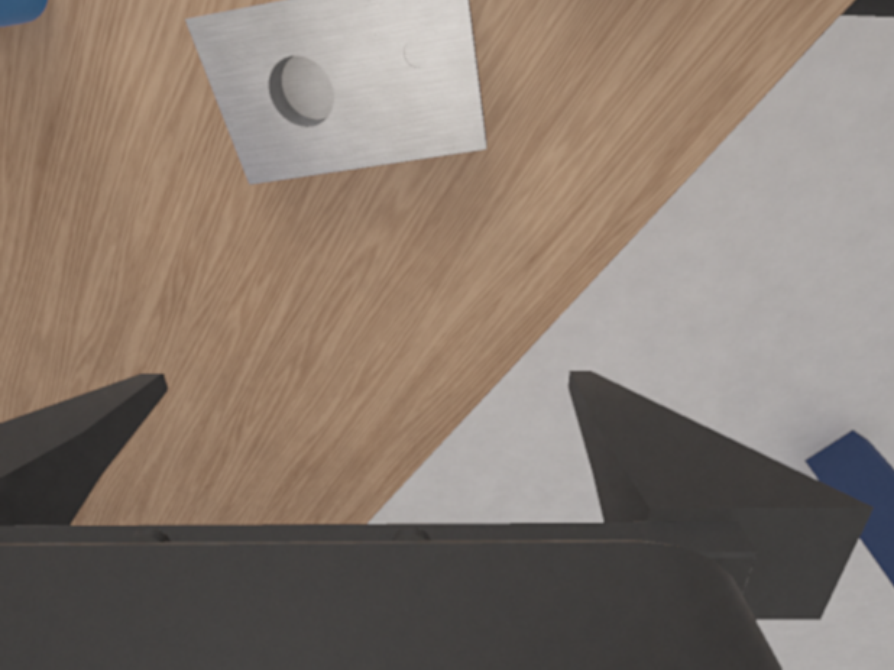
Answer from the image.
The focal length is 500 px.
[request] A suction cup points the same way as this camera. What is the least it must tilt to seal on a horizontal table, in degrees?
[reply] 35 deg
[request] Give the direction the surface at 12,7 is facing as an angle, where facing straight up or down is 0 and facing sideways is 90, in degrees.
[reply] 87 deg
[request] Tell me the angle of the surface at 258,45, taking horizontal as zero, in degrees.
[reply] 0 deg
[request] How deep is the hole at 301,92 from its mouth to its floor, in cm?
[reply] 2.9 cm
